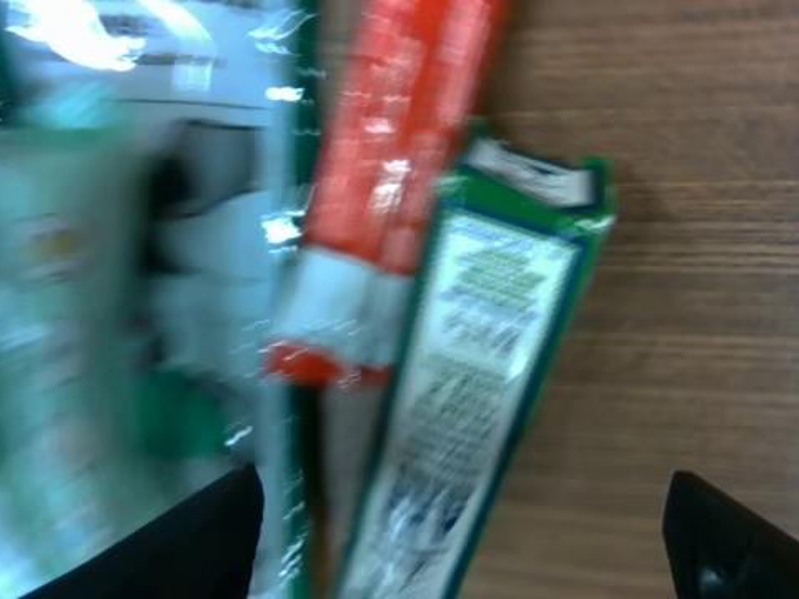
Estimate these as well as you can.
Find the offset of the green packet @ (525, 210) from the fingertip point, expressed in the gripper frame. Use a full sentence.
The arm brings its fingertips to the green packet @ (525, 210) by translating the gripper 0 in to the right, 2 in up and 1 in forward.

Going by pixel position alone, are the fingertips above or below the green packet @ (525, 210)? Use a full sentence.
In the frame, the fingertips are below the green packet @ (525, 210).

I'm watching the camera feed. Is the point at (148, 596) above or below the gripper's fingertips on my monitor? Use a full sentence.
In the picture, the point at (148, 596) is below the gripper's fingertips.

